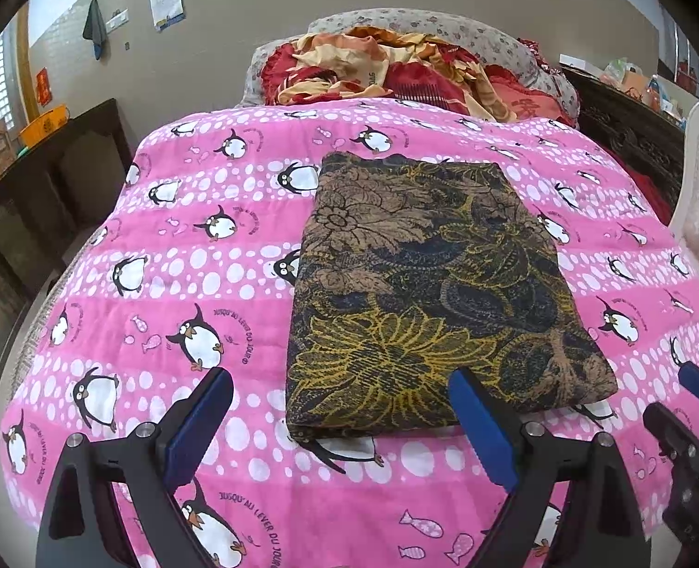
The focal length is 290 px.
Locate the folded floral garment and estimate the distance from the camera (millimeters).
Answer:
[429, 300], 178 millimeters

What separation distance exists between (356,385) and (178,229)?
0.852 feet

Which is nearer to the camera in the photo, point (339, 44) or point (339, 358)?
point (339, 358)

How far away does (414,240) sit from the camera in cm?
21.3

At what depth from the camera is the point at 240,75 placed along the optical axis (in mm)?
1014

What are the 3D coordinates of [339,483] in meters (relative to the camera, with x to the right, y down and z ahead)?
(-0.005, 0.112, 0.132)

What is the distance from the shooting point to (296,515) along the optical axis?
118 mm

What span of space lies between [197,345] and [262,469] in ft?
0.342

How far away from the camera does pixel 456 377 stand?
0.348ft

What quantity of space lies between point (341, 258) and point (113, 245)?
285 millimetres

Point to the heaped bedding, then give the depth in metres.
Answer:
(388, 75), 0.650 metres

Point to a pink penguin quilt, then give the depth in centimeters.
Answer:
[228,266], 24.4 centimeters

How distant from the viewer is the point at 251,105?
848mm

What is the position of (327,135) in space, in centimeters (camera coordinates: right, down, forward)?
(-2.8, -19.7, 34.3)

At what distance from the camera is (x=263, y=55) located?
2.407 ft

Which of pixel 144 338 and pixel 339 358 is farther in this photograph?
pixel 144 338

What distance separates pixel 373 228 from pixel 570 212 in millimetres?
300

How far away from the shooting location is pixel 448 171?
0.284m

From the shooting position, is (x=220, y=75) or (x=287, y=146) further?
(x=220, y=75)

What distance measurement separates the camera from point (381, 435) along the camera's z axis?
0.151 metres
